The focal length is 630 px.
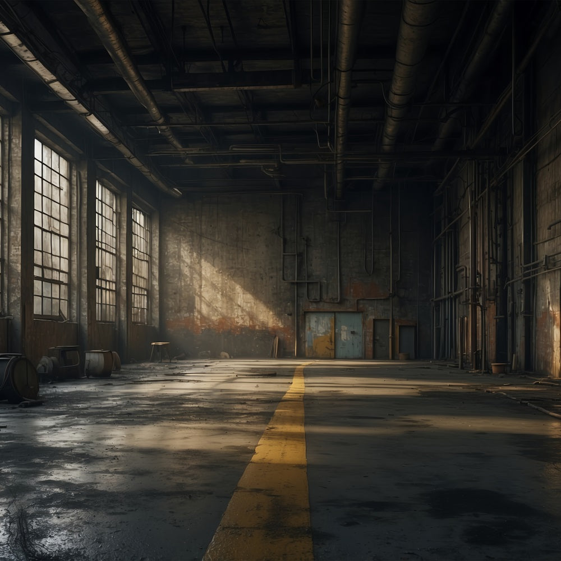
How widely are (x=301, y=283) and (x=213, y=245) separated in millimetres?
4045

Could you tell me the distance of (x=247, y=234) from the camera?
2636 cm

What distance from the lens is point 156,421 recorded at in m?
5.95

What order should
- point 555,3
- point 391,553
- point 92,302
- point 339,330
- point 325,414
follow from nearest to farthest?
point 391,553, point 325,414, point 555,3, point 92,302, point 339,330

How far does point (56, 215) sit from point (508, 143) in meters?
12.0

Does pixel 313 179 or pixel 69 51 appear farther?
pixel 313 179

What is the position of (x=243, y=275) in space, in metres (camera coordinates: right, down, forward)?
(-1.55, -0.20, 26.28)

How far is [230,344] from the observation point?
2616 centimetres

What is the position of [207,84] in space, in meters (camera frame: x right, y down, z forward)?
(-1.62, -4.36, 14.03)

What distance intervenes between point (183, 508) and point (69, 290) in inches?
623

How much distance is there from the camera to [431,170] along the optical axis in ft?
78.6

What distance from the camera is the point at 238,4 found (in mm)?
12539

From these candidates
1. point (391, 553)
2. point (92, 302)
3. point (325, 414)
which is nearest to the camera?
point (391, 553)

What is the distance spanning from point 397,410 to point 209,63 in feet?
36.5

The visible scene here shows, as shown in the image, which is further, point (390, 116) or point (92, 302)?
point (92, 302)

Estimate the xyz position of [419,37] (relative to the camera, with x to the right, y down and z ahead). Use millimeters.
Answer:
(2304, -4010, 10422)

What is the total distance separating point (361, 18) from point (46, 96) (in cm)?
832

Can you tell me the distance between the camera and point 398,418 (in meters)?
6.07

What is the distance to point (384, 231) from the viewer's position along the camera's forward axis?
25797mm

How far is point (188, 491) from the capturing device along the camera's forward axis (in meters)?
3.02

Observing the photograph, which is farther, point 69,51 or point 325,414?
point 69,51

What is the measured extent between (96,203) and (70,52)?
6622 millimetres

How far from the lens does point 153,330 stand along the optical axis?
25.5m
